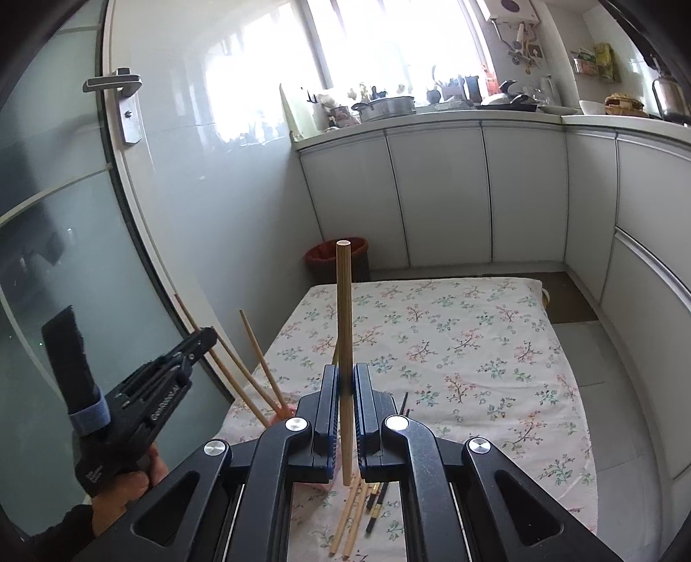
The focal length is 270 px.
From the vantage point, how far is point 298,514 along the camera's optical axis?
0.265 metres

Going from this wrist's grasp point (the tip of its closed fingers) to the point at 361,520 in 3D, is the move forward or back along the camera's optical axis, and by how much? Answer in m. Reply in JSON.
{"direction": "forward", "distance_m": 0.118}

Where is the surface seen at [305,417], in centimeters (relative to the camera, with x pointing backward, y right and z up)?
(-8.5, -1.4, -3.9)

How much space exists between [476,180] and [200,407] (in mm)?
1183

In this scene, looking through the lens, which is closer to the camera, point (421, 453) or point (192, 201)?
point (421, 453)

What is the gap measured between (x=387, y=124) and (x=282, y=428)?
1117mm

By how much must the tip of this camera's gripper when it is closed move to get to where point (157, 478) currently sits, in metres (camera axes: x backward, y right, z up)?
(-0.004, -0.147, -0.098)

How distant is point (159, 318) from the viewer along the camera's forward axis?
382 mm

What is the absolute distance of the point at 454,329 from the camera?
495 millimetres

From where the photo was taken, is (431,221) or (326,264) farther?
(431,221)

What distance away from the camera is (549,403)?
0.295 metres

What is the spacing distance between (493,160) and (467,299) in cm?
71.3

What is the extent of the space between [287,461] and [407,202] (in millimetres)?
1135

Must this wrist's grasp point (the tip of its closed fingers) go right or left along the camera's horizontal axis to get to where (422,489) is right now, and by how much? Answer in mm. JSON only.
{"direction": "right", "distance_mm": 17}

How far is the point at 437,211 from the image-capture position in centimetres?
104.0

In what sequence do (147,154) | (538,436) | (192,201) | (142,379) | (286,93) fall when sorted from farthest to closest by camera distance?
(286,93) > (192,201) > (147,154) > (538,436) > (142,379)

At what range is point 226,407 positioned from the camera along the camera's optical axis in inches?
20.41

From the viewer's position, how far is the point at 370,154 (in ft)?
3.210

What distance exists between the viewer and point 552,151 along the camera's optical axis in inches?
28.15

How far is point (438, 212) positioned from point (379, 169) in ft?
1.008

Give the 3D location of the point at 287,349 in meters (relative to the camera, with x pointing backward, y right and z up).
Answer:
(-0.567, -0.130, -0.099)

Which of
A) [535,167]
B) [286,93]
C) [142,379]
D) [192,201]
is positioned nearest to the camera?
[142,379]

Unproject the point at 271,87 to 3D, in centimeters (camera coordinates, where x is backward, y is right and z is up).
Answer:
(-81.3, -32.1, 91.4)

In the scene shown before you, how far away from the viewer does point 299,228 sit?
1069 millimetres

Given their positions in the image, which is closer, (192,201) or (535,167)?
(192,201)

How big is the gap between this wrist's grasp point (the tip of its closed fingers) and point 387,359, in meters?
0.362
